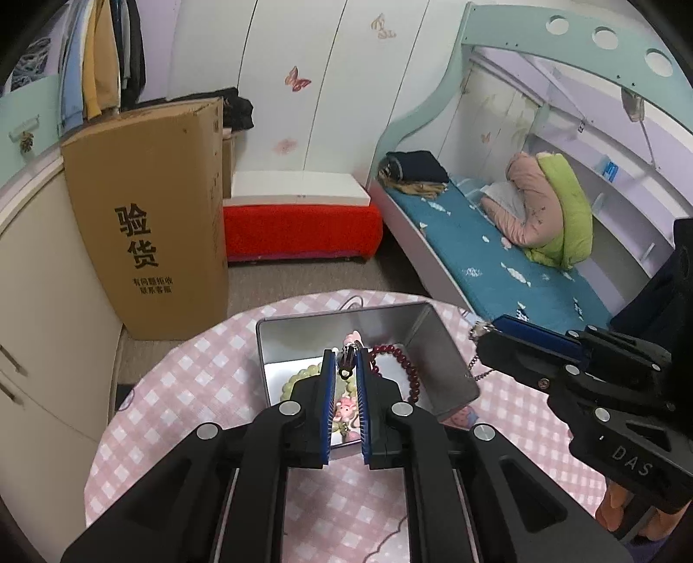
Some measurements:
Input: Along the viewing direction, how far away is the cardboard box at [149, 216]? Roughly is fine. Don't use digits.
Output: fifty-six centimetres
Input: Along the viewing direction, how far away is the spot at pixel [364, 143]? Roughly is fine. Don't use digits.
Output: one hundred thirty-two centimetres
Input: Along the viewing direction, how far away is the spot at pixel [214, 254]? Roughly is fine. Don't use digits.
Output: seventy-seven centimetres
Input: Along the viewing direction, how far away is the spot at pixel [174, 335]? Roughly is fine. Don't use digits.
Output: ninety-one centimetres
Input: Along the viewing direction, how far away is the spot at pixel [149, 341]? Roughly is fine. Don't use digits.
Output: eighty-eight centimetres
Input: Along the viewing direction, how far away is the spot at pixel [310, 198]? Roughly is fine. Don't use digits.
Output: one hundred fourteen centimetres
